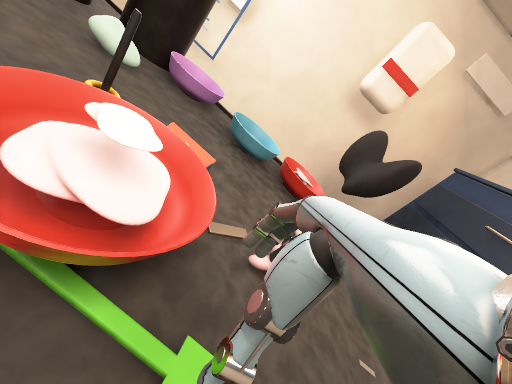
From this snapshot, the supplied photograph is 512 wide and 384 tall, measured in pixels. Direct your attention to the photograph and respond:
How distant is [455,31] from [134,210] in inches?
107.91

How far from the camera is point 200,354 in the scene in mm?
254

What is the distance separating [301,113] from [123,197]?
7.363 ft

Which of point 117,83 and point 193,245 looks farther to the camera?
point 117,83

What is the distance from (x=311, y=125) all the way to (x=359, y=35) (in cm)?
85.4

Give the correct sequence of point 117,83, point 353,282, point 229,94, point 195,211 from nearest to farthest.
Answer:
point 353,282 < point 195,211 < point 117,83 < point 229,94

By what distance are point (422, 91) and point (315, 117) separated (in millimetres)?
972

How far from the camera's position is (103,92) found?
1.118ft

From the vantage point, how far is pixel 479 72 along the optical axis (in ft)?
5.849

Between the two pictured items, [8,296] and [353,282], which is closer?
[353,282]

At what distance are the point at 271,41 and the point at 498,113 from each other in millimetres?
2191

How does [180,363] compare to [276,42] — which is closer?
[180,363]

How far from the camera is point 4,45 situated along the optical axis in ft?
1.277

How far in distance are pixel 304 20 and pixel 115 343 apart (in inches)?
98.71

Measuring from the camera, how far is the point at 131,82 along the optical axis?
63.2 cm

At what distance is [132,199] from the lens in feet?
0.841

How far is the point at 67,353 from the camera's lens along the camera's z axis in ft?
0.626

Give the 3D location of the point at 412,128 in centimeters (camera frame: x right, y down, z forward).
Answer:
(155.1, -62.9, 209.3)

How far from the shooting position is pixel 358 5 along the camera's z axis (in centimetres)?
182.8

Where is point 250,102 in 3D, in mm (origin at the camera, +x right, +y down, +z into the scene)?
(-60, -968, 2285)

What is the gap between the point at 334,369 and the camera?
0.402 meters

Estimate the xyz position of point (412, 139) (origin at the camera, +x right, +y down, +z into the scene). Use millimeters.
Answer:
(1577, -529, 2128)

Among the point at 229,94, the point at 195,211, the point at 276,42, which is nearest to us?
the point at 195,211
